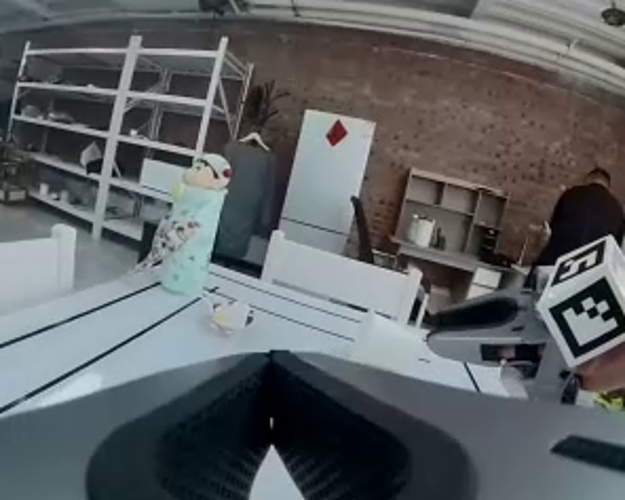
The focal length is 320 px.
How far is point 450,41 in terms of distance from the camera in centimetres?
238.9

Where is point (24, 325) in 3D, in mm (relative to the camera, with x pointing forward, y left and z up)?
(265, 306, -96)

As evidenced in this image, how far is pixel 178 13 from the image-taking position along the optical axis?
2.687m

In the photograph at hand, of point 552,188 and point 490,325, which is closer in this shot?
point 490,325

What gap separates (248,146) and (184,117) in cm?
111.8

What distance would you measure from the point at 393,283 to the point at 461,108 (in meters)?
2.535

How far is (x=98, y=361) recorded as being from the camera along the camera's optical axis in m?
0.273

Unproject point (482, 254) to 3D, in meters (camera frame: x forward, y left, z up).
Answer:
(2.694, -1.480, -0.067)

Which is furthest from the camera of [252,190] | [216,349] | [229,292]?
[252,190]

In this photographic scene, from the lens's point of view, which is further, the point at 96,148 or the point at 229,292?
the point at 96,148

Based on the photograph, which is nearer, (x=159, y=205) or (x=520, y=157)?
(x=520, y=157)

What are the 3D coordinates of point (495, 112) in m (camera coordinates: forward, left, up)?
(2.554, -1.680, 1.168)

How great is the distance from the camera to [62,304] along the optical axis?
0.329 metres

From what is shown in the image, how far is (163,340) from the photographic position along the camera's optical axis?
35.2cm

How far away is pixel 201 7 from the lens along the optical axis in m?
2.226

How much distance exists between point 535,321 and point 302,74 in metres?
3.026

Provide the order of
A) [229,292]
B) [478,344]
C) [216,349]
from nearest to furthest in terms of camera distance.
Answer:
[478,344] → [216,349] → [229,292]

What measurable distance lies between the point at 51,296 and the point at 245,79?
292.1cm

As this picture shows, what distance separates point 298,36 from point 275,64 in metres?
0.363

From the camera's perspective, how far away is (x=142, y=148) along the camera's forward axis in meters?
3.037

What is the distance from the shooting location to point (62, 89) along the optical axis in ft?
8.257

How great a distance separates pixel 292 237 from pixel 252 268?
2.911 ft

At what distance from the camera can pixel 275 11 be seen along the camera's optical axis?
2.429m
